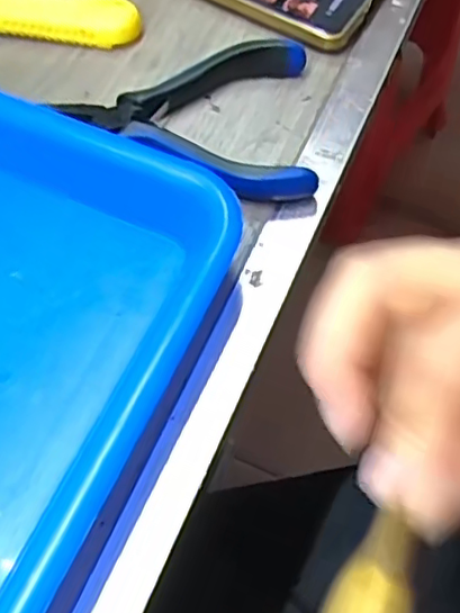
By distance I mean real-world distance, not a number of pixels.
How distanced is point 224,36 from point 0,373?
18.8cm

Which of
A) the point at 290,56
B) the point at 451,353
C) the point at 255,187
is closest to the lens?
the point at 451,353

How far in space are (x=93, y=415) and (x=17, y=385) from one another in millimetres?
31

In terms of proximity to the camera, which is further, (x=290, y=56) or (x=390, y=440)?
(x=290, y=56)

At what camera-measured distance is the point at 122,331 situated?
0.811 feet

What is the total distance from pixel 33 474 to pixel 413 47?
1.08 m

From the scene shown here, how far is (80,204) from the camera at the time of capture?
10.21 inches

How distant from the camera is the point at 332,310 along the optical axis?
16.6 centimetres

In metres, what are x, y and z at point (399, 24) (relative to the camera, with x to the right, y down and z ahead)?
(0.083, -0.139, 0.321)

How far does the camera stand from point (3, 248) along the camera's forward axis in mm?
261

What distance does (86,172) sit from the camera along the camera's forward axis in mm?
258

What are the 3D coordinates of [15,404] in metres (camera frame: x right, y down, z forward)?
(-0.075, 0.034, 0.241)

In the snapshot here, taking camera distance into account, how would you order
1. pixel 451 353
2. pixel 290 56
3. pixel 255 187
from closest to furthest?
pixel 451 353
pixel 255 187
pixel 290 56

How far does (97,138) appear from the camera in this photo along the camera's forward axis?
0.846 feet

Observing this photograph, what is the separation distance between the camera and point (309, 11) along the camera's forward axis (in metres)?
0.31

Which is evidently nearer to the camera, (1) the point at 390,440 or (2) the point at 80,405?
(1) the point at 390,440

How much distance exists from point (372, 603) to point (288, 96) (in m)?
0.23

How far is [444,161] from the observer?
1.48 m

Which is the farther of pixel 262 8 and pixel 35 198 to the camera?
pixel 262 8

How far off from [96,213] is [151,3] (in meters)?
0.14

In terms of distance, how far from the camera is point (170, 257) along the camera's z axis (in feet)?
0.82

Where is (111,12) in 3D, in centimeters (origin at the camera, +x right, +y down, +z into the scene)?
(-5.4, -13.4, 30.7)

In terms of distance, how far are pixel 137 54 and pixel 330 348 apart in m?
0.21
